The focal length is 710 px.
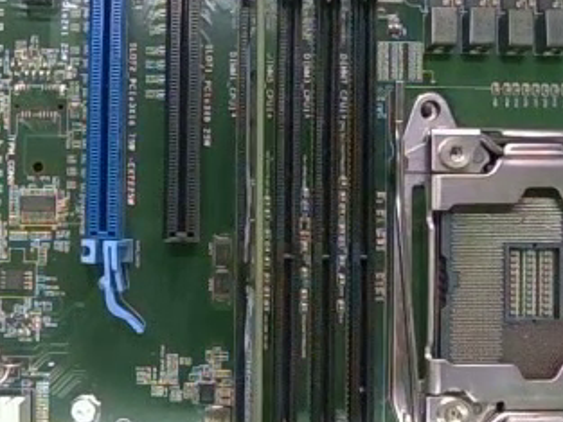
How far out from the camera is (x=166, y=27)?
19.3 cm

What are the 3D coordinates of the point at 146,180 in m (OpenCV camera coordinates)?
(-0.037, -0.008, 0.192)

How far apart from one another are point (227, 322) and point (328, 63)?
7.6cm

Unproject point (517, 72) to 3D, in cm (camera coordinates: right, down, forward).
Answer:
(6.5, -3.8, 20.2)

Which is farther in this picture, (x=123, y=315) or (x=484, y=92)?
(x=484, y=92)

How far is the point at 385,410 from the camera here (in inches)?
7.64

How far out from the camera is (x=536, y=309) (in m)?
0.197

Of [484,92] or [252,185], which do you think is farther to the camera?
[484,92]

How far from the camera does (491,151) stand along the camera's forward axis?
0.196m

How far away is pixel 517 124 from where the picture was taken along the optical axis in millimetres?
201

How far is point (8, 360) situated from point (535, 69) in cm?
16.6

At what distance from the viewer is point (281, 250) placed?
192 mm

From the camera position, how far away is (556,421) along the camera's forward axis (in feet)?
0.637

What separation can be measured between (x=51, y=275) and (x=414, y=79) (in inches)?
4.46

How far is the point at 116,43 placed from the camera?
0.618ft

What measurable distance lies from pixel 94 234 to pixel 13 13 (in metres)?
0.066
